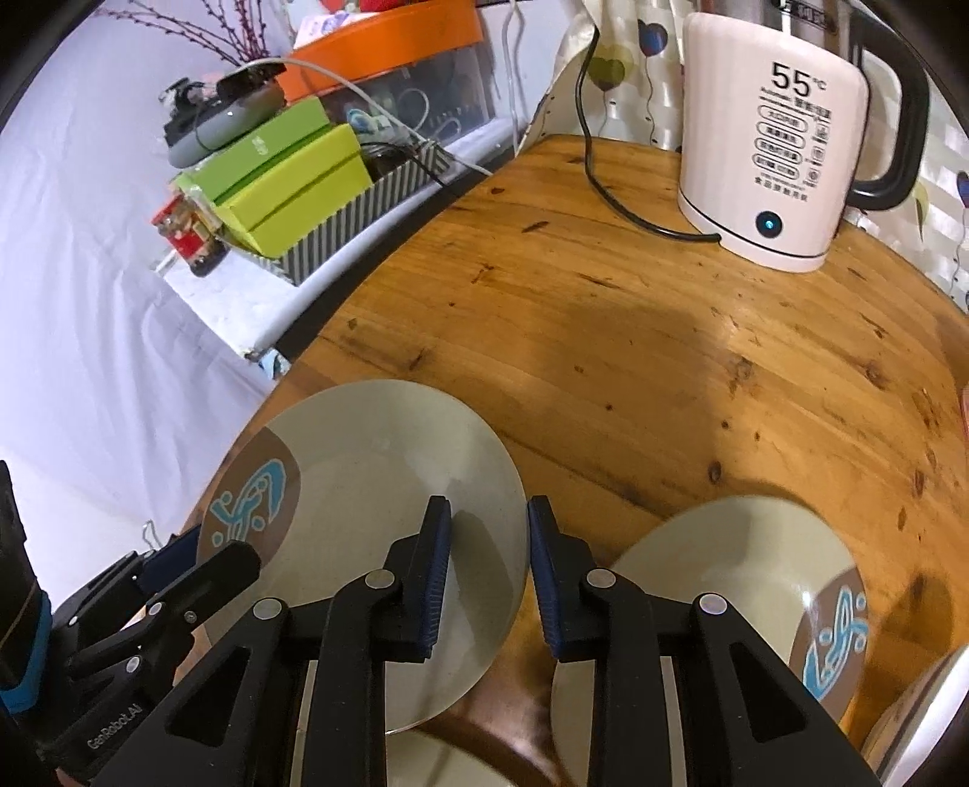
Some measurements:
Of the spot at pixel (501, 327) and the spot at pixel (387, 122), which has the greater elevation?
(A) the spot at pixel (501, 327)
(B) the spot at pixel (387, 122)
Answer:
B
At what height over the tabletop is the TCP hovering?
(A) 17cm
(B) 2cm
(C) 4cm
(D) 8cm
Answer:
C
